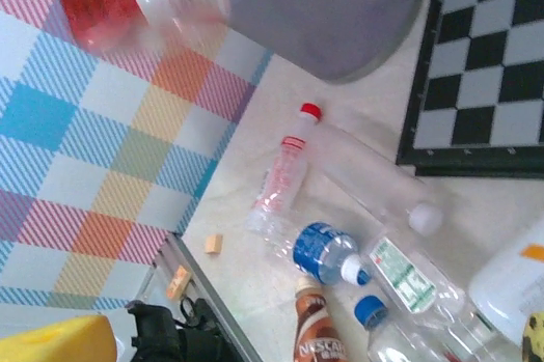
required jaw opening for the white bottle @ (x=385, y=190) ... 54 millimetres
